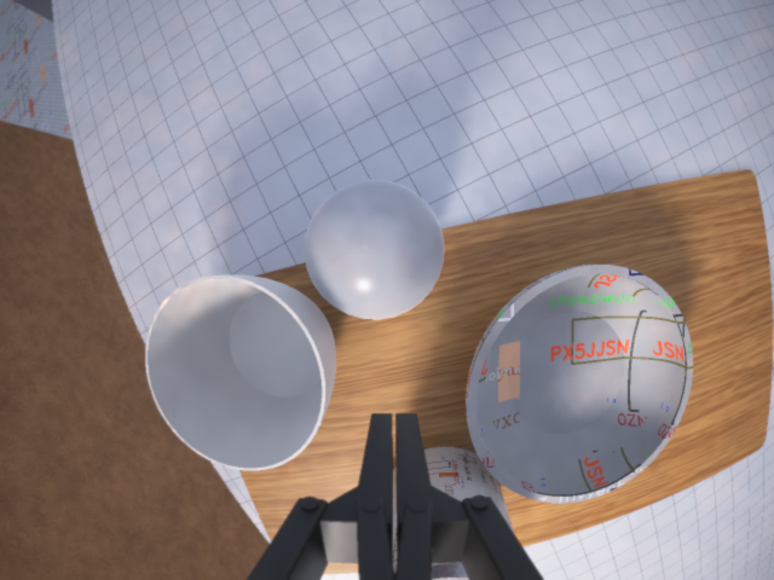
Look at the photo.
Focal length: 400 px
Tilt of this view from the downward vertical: 7°
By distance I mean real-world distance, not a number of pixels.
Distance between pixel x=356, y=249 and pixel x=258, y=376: 124 mm
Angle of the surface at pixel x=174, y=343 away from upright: 6°
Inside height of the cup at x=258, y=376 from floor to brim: 69 mm
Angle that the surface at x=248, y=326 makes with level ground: 0°
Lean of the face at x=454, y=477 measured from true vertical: 0°
